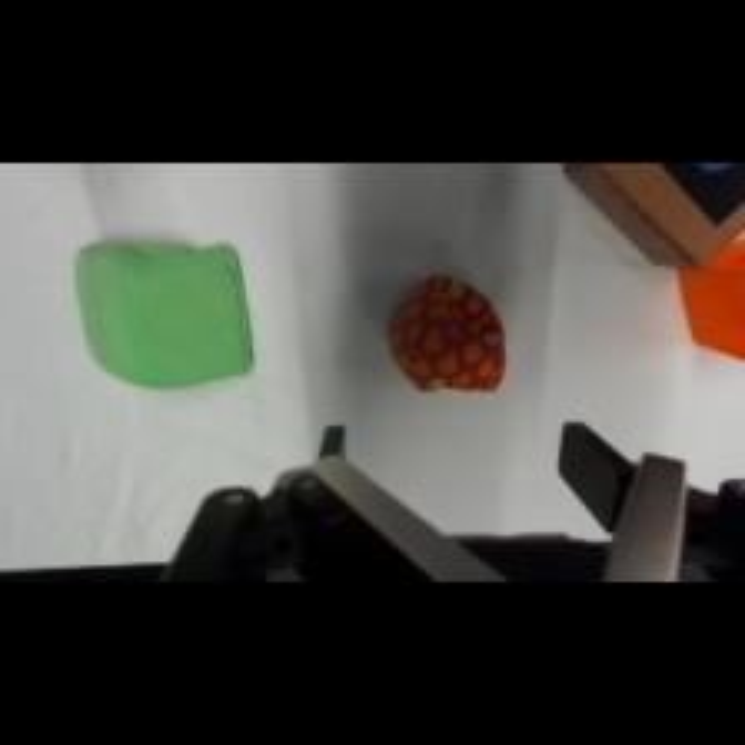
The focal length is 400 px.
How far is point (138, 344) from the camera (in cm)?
23.1
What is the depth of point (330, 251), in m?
0.25
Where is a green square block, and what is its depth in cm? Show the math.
Position in the image: (154, 317)
Edge pixels: (164, 247), (164, 387)
Span in pixels = 387 - 247 = 140 px
True span ≈ 8.2 cm
Distance from the camera = focal length * true span / span in pixels = 400 * 8.2 / 140 = 23.4 cm
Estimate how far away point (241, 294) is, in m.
0.26
